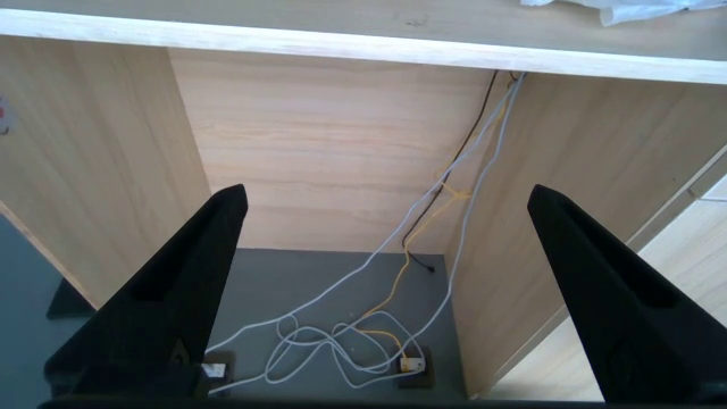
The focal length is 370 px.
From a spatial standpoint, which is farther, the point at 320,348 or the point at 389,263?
the point at 389,263

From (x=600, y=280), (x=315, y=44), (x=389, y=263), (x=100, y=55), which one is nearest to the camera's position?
(x=600, y=280)

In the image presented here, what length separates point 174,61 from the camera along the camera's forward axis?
2.602ft

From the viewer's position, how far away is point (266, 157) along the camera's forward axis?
982mm

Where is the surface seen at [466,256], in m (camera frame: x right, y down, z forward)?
(0.285, 0.122, 1.081)

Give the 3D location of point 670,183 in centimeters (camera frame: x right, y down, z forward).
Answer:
(35.5, -3.4, 45.0)

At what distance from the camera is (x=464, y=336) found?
3.547ft

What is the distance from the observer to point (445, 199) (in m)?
1.085

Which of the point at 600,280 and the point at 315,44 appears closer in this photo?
the point at 600,280

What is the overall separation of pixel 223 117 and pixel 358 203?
424mm

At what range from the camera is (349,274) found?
1.220 m

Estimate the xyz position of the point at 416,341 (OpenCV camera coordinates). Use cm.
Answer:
(14.8, 36.7, 110.2)

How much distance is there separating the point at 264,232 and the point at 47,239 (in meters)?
0.708

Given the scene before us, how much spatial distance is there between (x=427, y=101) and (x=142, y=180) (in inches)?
23.65

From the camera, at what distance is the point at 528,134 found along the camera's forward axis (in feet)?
2.508

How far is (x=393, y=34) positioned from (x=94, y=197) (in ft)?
1.789

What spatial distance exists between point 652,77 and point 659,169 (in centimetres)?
23.9

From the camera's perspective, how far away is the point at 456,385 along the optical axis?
41.21 inches

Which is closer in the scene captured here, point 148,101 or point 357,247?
point 148,101

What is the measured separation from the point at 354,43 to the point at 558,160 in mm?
530

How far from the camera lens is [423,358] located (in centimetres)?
107.7

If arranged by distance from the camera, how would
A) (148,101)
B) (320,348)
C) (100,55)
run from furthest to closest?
(320,348), (148,101), (100,55)

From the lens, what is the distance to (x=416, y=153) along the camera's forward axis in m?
0.970
